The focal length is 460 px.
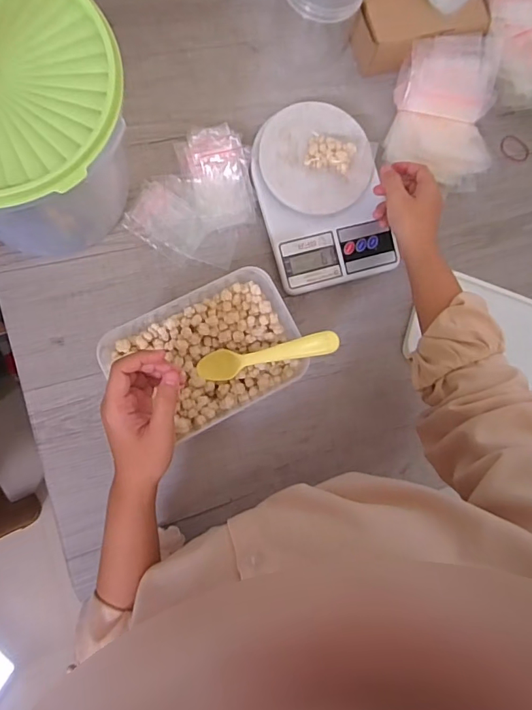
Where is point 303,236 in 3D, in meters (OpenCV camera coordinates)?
(0.044, -0.139, 0.542)

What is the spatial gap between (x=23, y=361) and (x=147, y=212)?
219 millimetres

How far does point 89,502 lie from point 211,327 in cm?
23.3

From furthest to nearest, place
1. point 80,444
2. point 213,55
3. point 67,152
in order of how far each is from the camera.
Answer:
point 213,55
point 80,444
point 67,152

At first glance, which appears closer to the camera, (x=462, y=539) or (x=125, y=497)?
(x=462, y=539)

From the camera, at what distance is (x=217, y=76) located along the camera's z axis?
57.5 centimetres

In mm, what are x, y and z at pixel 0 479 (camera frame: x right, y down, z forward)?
(-641, 300, 1108)

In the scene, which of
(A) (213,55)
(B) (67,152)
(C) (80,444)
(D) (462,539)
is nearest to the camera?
(D) (462,539)

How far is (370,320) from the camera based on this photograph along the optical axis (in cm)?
56.5

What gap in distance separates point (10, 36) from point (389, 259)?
0.423m

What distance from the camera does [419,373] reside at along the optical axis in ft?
1.508

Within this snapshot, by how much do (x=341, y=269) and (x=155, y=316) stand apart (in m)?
0.228

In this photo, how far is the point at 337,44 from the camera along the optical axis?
594 mm

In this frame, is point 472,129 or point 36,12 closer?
point 36,12

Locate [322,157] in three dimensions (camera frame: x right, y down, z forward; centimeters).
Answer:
(6.5, -22.6, 52.7)

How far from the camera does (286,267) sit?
541 mm

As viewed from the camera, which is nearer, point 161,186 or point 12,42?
point 12,42

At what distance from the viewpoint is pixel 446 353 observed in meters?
0.426

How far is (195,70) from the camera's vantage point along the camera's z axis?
573 mm

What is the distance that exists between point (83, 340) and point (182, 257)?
5.81 inches

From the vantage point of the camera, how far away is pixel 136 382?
39.6 centimetres

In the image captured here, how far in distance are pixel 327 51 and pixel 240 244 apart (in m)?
0.283

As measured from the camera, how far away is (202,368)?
49.4 cm
